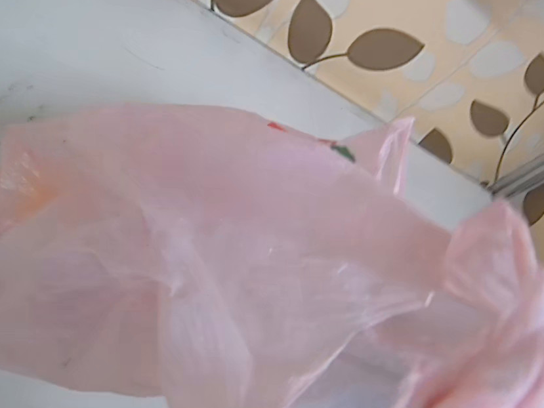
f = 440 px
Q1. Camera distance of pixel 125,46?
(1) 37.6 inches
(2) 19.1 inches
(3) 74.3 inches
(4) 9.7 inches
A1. 2

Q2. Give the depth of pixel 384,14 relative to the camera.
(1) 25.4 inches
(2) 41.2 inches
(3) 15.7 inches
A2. 1

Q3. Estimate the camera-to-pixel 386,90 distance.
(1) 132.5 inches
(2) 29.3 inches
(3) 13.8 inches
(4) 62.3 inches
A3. 2

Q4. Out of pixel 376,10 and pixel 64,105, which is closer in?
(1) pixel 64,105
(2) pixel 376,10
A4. 1

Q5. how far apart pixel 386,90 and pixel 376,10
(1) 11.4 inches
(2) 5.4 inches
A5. 2

